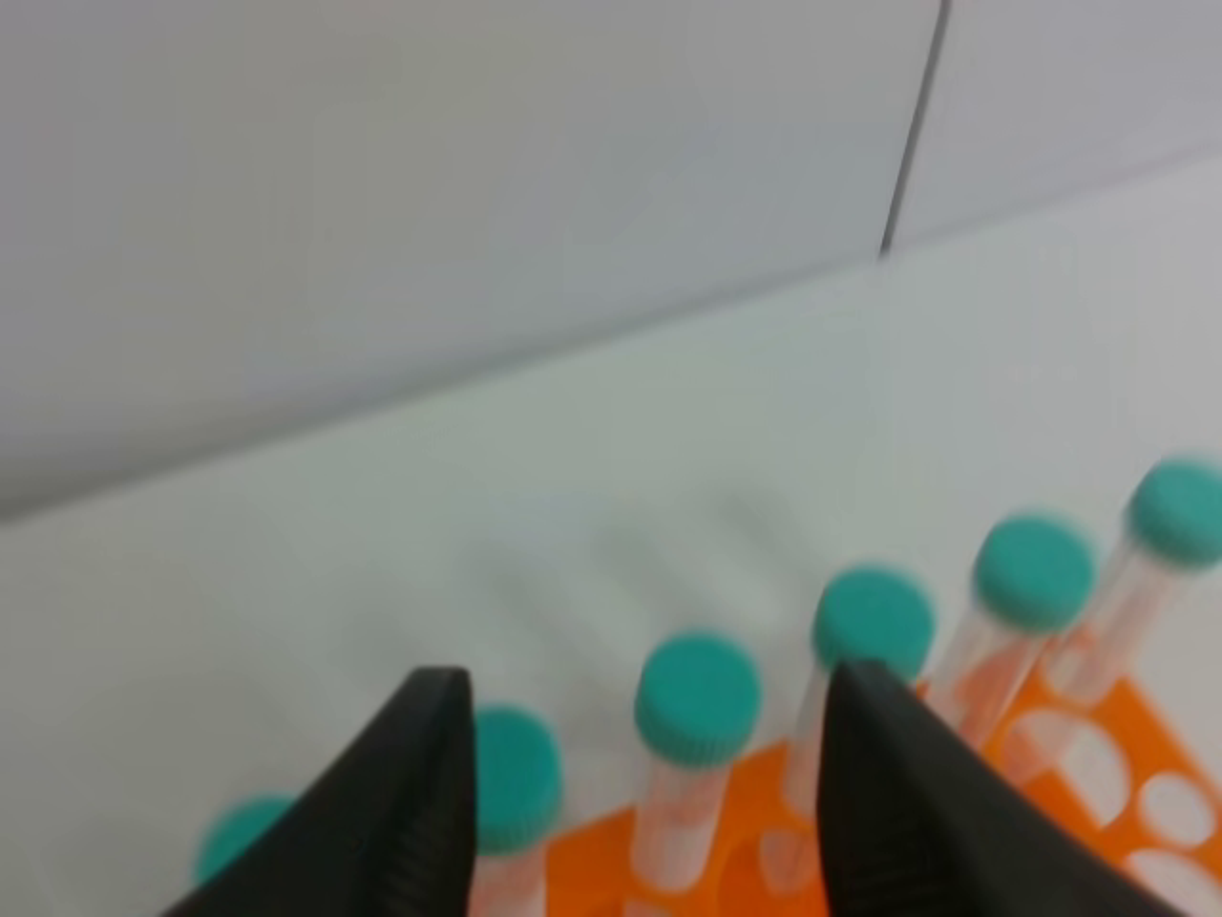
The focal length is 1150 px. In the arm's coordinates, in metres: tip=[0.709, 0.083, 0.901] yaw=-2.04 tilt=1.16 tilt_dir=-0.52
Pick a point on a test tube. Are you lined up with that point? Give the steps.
Test tube: at (692, 753)
Spot straight below the gripper: below the image
Gap right in the image ≈ 0.015 m
Gap up in the image ≈ 0.034 m
Image right, in the arm's axes = (cos(yaw), sin(yaw)) = (cos(-2.04), sin(-2.04)) = (-0.452, -0.892)
Image up, in the arm's axes = (-sin(yaw), cos(yaw)) = (0.892, -0.452)
Move = gap right * image right + gap up * image up = 0.015 * (-0.452, -0.892) + 0.034 * (0.892, -0.452) = (0.024, -0.029) m
Target = tip + move = (0.709, 0.083) + (0.024, -0.029) = (0.733, 0.054) m
Length of the move = sqrt(0.024^2 + (-0.029)^2) = 0.038 m
Lined up (within 0.02 m)? 0.038 >= 0.02, so no
